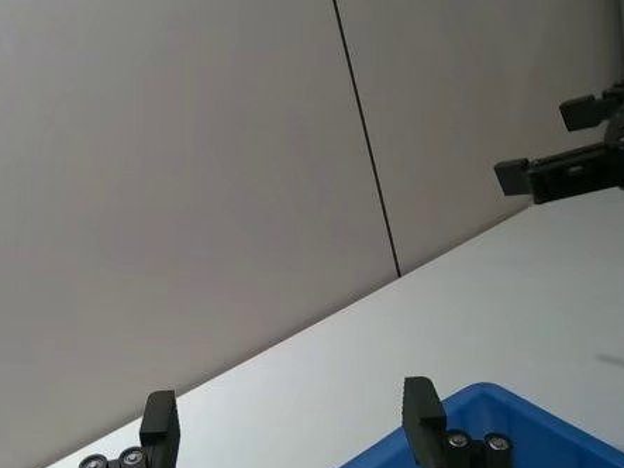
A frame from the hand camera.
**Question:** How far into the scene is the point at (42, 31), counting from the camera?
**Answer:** The camera is 42.1 centimetres from the point at (42, 31).

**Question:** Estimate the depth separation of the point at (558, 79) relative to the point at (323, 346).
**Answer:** Depth difference is 17.0 centimetres.

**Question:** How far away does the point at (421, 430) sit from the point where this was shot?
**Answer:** That's 16.3 centimetres.

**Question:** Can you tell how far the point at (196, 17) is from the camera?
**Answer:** Roughly 48.2 centimetres from the viewpoint.

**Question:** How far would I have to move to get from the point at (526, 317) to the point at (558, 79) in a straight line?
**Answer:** ~35.6 centimetres

